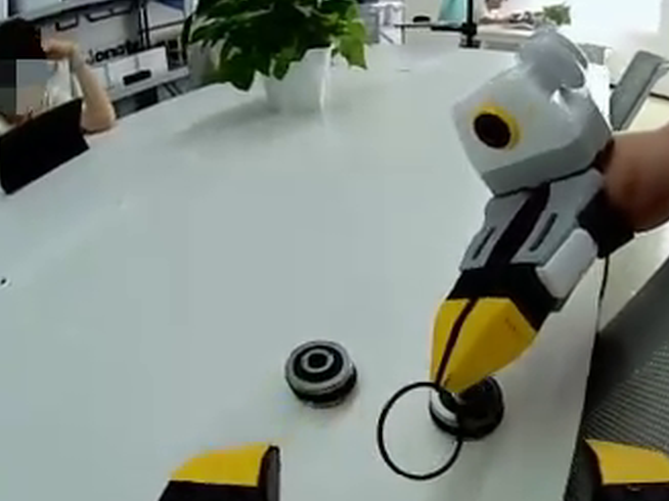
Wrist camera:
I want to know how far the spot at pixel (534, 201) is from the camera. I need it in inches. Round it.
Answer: 9in
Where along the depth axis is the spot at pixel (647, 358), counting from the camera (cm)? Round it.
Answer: 22cm
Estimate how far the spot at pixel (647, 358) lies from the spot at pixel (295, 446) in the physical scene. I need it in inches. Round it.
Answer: 9in
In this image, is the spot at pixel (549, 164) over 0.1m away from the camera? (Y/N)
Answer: Y
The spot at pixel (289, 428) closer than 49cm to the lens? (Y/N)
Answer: Y
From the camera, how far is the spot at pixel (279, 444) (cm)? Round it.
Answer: 23cm
